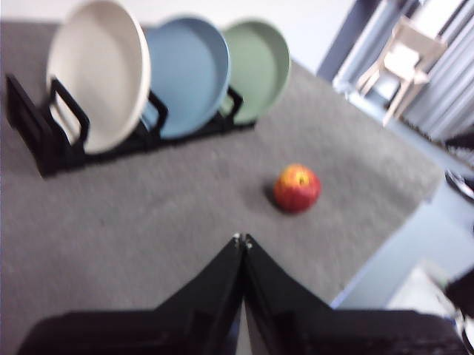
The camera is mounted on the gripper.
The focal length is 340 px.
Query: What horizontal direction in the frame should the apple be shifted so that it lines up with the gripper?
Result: left
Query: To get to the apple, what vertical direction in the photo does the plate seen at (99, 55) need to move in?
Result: down
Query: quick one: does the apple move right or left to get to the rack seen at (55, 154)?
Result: left
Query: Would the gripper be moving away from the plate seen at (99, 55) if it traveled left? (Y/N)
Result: N
